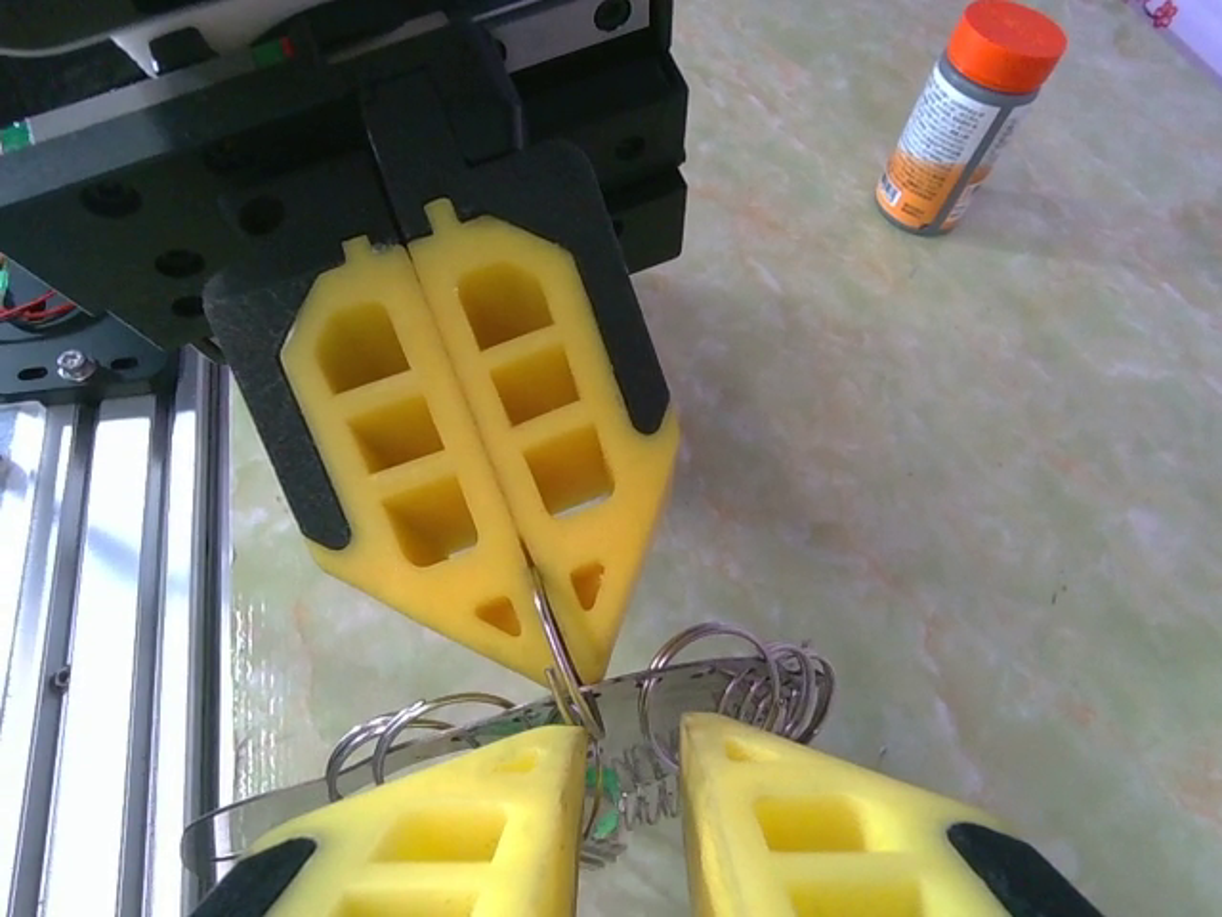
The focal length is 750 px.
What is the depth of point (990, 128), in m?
0.372
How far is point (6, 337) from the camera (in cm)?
31.8
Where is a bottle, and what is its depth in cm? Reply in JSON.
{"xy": [995, 65], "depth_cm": 34.9}
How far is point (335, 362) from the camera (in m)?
0.097
